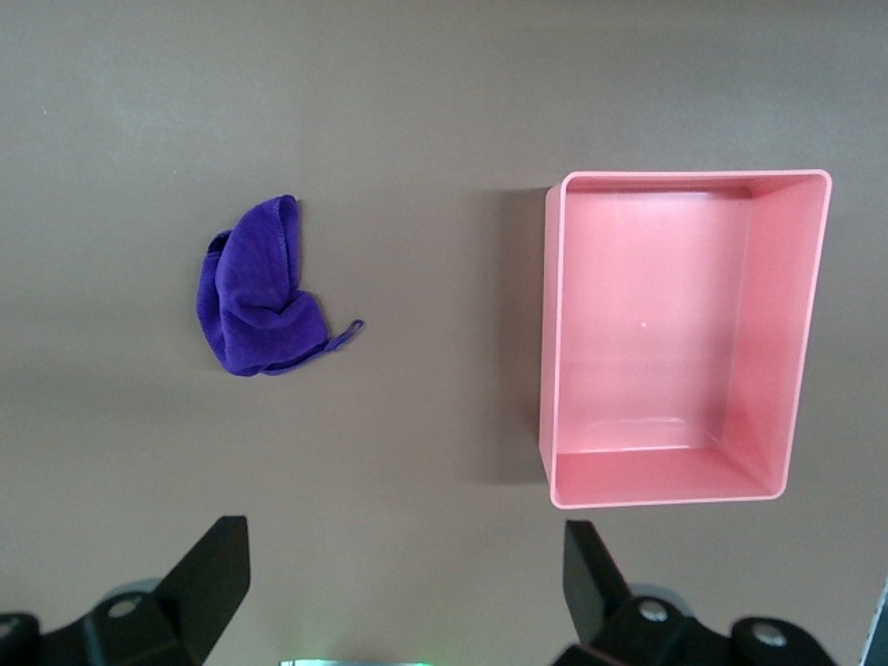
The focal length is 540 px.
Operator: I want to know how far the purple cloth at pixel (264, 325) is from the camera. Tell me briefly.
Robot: 50.4 cm or so.
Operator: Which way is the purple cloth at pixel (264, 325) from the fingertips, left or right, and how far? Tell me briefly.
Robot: Just about 15.8 cm left.
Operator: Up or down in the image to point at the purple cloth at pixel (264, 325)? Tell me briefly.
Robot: Direction: up.
